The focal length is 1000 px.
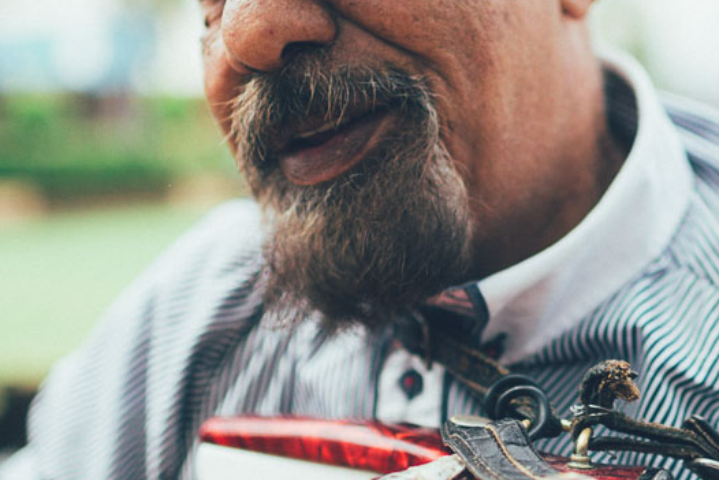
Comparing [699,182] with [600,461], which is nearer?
[600,461]

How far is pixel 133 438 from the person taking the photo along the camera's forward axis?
66.7 inches

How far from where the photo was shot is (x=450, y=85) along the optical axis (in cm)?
126

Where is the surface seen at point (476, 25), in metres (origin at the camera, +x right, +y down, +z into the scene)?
(0.15, -0.27, 1.25)

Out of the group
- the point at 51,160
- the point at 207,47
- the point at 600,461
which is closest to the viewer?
the point at 600,461

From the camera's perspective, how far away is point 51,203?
23.7 meters

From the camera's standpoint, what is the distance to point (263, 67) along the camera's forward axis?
130cm

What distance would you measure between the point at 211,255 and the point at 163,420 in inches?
11.3

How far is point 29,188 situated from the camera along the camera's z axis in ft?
76.7

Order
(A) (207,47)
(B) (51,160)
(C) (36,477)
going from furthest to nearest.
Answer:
(B) (51,160), (C) (36,477), (A) (207,47)

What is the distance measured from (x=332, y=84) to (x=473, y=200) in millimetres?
240

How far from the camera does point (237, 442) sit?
1228 mm

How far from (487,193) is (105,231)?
21304 millimetres

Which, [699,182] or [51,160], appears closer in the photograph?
[699,182]

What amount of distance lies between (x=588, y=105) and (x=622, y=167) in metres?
0.10

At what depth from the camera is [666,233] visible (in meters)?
1.34

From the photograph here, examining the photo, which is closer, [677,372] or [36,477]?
[677,372]

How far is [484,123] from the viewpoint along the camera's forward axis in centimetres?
129

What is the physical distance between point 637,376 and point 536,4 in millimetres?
509

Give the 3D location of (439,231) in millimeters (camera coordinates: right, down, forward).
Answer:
(102, -10, 1262)

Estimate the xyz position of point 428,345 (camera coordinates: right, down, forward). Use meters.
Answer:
(0.10, 0.15, 1.38)

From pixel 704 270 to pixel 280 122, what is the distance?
590 mm

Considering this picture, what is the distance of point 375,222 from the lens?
1.27 m
